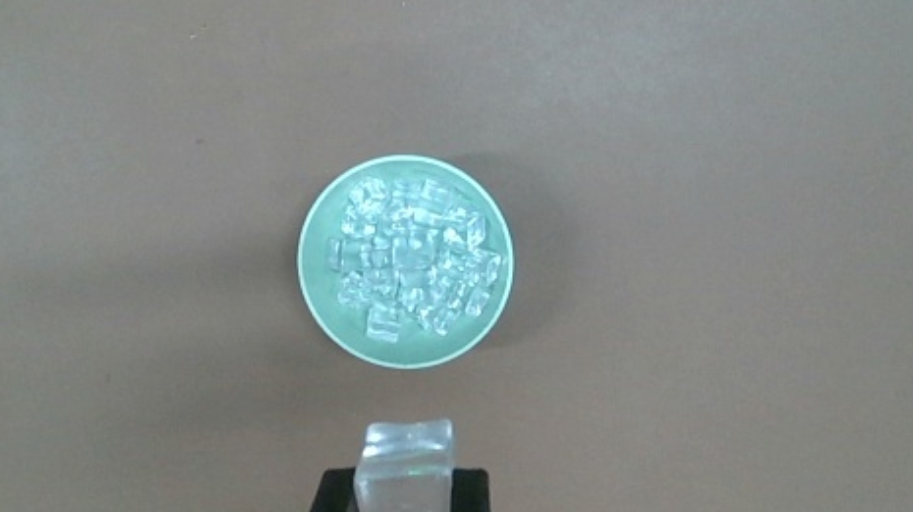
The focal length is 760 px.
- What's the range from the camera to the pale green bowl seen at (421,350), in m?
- That's 0.498 m.
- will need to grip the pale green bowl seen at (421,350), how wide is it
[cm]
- Close to 13.6 cm.
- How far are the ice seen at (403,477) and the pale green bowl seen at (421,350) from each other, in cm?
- ~35.3 cm
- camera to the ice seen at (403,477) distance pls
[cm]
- About 14.6 cm from the camera.
